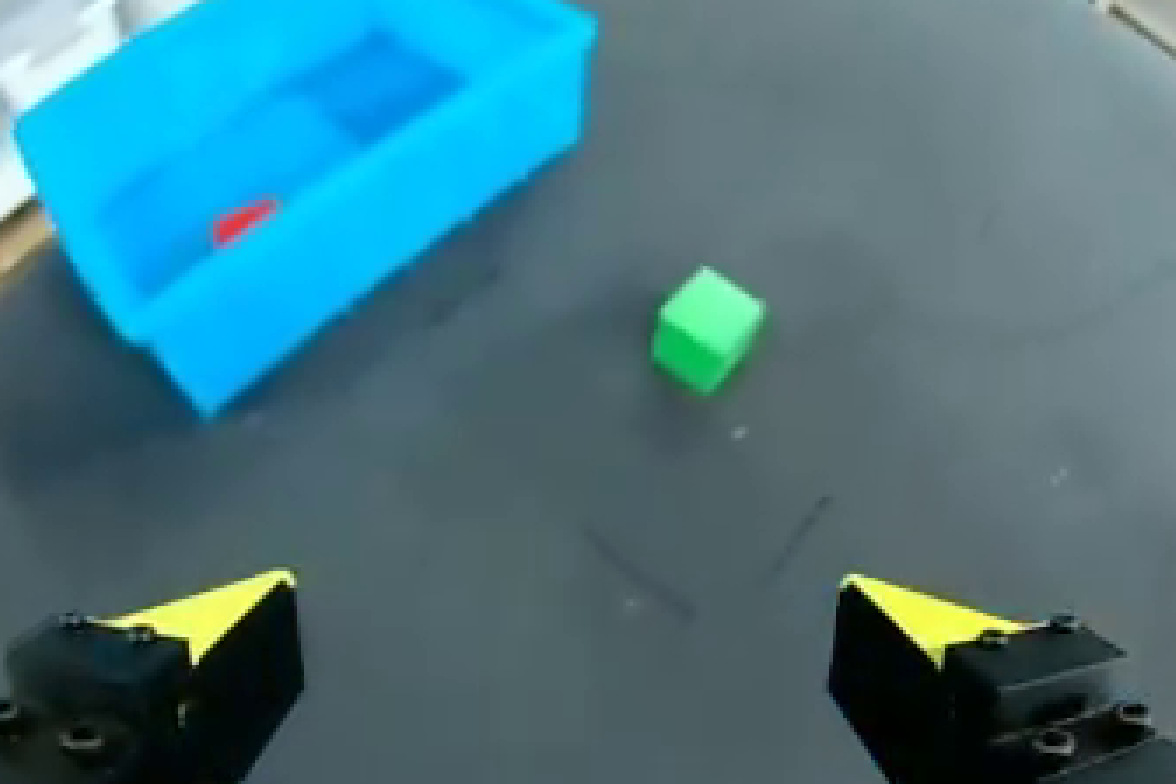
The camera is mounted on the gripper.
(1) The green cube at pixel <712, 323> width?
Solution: 3.4 centimeters
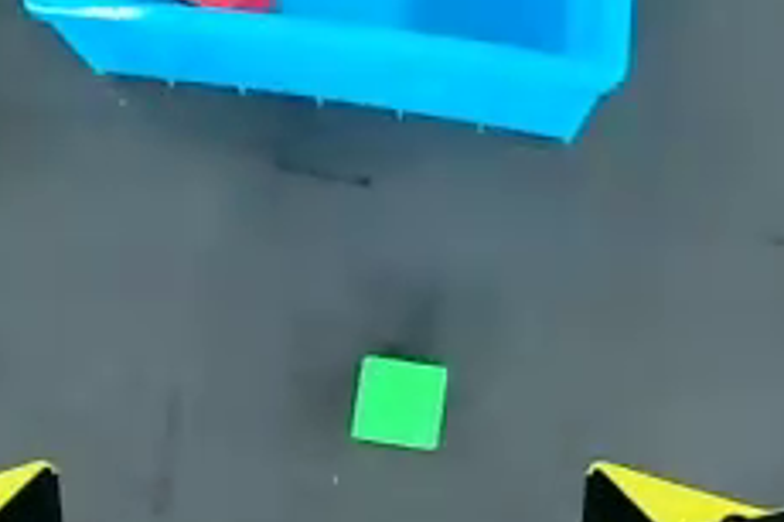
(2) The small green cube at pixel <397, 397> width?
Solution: 2.9 centimeters
